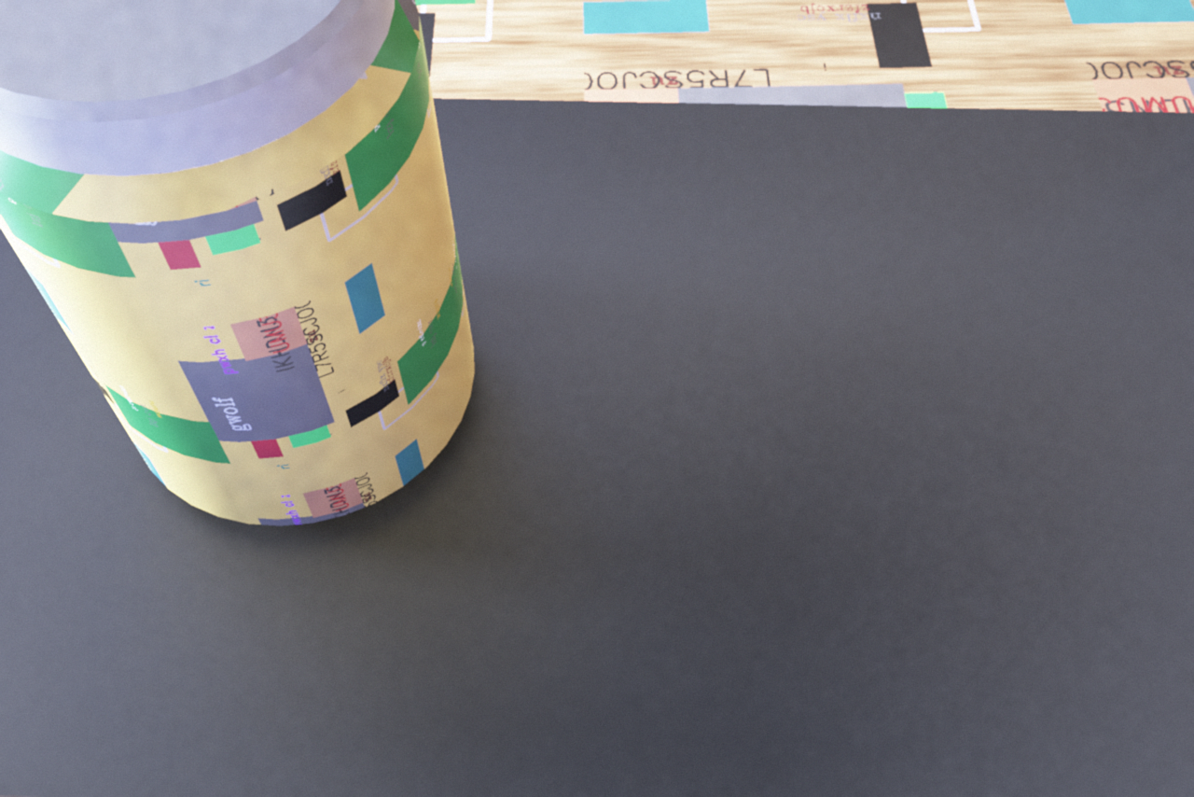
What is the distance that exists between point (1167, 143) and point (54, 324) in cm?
30.4

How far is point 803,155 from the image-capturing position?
1.126 ft

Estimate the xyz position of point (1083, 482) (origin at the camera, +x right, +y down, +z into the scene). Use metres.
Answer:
(0.112, 0.019, 0.284)

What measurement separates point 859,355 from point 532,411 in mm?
82

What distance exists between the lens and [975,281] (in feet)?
1.04

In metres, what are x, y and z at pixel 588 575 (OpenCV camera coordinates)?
(-0.002, 0.039, 0.273)

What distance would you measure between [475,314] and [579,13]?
21.75 inches

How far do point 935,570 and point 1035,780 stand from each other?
0.05 metres

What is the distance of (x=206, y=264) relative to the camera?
20.0cm

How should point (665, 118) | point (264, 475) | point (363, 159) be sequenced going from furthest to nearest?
point (665, 118) > point (264, 475) > point (363, 159)

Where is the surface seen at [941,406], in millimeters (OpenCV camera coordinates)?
(83, 2, 296)

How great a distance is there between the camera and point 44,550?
0.28 m

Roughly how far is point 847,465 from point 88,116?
7.12 inches

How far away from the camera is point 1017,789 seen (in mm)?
246

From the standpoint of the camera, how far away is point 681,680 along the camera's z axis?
259mm

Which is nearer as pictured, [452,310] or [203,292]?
[203,292]

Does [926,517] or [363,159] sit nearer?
[363,159]

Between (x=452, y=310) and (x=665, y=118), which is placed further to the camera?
(x=665, y=118)

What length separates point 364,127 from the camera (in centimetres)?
20.1

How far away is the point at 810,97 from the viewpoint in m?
0.77

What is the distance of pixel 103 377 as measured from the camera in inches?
9.49

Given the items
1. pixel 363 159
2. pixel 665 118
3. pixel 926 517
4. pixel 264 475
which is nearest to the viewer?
pixel 363 159

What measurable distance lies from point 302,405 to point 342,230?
0.143 feet
